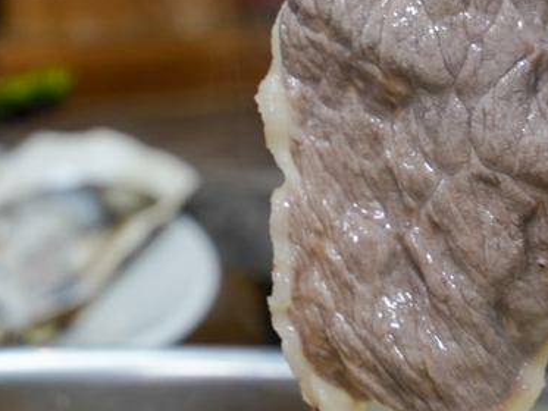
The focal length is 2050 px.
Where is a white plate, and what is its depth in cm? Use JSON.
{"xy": [153, 294], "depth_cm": 58.3}
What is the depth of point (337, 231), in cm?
39.6
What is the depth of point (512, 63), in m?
0.38
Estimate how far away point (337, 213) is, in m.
0.40
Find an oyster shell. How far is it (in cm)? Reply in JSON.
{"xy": [30, 244], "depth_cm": 58.6}
